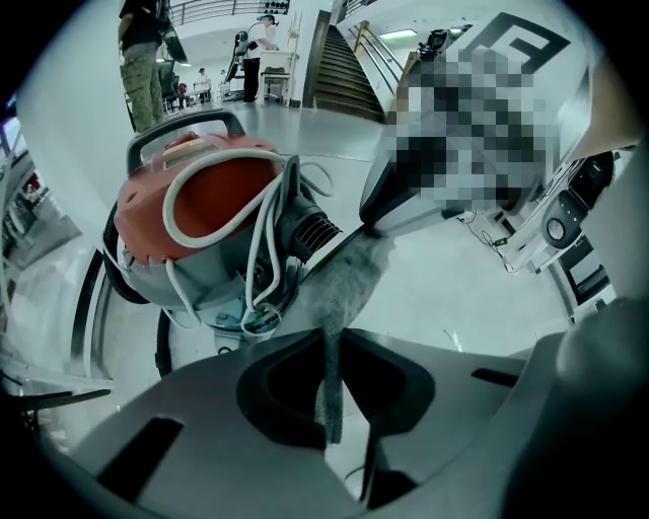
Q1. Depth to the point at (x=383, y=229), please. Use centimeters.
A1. 12.1

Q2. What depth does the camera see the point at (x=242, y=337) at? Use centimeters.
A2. 30.5

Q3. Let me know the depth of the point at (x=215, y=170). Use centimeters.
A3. 9.1

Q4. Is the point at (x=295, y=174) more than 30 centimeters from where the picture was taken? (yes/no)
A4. No.

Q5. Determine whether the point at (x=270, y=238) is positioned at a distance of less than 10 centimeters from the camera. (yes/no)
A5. No.

